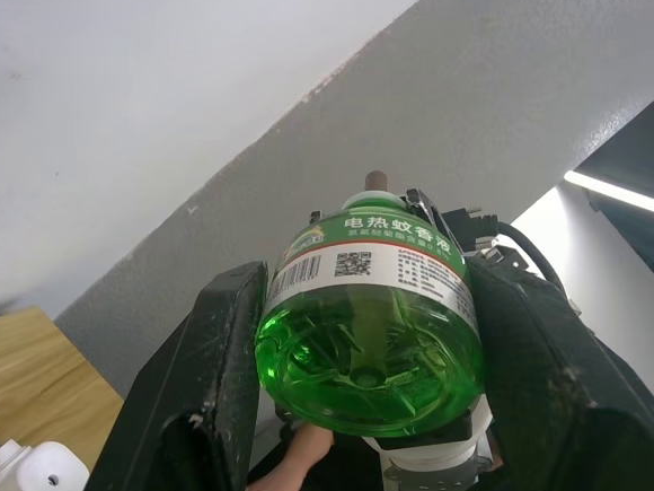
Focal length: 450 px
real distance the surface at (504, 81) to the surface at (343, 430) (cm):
71
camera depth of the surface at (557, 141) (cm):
71
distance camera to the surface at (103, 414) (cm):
48
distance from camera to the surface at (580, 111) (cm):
70
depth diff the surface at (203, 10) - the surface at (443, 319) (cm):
21
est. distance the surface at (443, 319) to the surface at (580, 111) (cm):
77
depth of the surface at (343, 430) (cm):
10
